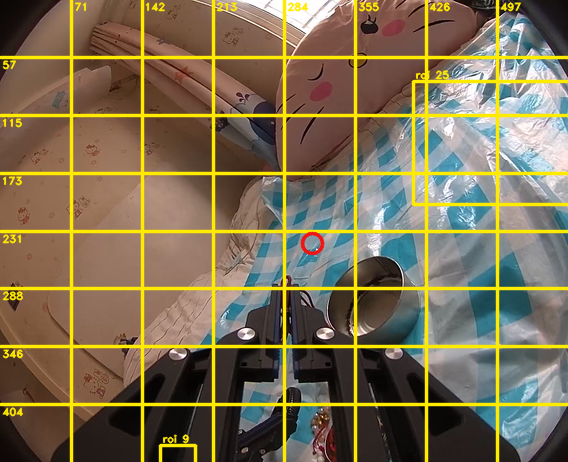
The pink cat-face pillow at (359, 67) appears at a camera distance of 54 cm.
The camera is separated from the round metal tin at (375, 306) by 24 cm.
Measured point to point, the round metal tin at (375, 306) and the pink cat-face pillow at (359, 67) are 74 cm apart.
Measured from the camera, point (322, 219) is 58 cm away.
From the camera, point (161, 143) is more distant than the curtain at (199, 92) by 21 cm.
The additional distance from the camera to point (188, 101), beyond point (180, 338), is 41 cm.
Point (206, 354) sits 7 cm from the camera.
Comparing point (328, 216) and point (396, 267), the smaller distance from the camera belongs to point (396, 267).
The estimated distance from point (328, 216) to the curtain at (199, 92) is 87 cm.
